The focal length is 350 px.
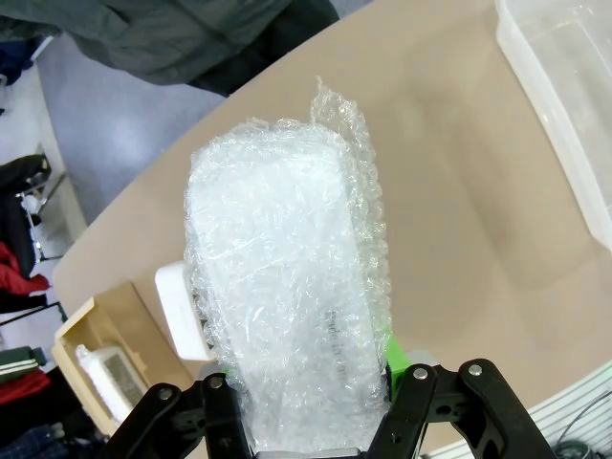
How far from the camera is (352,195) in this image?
0.321ft

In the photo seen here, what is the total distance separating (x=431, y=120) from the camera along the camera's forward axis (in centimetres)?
37.1

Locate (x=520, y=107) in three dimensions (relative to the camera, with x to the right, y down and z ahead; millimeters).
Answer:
(250, -150, 338)

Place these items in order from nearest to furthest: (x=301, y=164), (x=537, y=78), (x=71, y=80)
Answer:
(x=301, y=164) < (x=537, y=78) < (x=71, y=80)

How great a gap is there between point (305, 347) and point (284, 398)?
0.021 metres

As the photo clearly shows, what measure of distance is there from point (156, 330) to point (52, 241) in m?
2.020

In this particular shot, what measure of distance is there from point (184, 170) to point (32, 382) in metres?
1.298

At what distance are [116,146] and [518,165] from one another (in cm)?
184.3

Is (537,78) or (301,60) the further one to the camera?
(301,60)

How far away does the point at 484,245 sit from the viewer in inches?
14.90

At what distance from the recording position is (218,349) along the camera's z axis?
0.105m

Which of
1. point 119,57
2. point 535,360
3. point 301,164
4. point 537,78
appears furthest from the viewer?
point 119,57

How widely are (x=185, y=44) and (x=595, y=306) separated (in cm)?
67.6

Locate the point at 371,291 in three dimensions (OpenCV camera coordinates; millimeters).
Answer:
(20, 17, 106)

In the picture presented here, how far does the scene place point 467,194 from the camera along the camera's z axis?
37.5 centimetres

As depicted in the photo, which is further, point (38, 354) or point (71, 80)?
point (71, 80)

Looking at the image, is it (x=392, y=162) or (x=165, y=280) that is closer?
(x=392, y=162)

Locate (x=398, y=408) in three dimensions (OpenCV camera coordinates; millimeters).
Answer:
(25, 49, 88)

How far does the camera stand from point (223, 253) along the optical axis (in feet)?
0.319

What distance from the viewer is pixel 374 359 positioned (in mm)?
107

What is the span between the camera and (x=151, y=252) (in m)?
0.509

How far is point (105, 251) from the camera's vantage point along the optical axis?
0.540 m

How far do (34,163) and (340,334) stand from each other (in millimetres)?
2435
